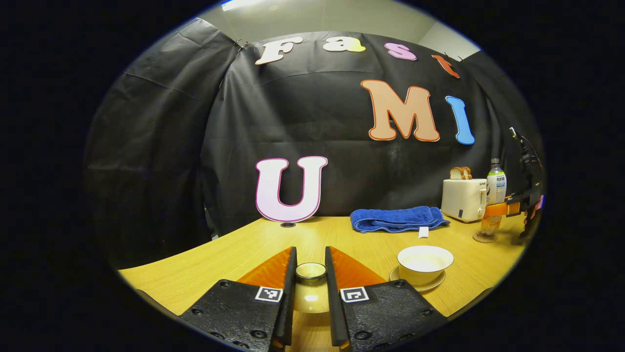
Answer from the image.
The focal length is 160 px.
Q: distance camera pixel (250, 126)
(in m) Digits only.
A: 0.720
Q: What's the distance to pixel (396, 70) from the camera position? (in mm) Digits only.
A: 589
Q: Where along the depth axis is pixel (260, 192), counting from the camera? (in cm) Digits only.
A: 58.5
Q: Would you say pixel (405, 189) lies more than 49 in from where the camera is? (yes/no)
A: no
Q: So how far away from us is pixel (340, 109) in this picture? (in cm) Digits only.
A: 61.0
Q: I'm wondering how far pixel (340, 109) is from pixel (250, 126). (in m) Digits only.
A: 0.451
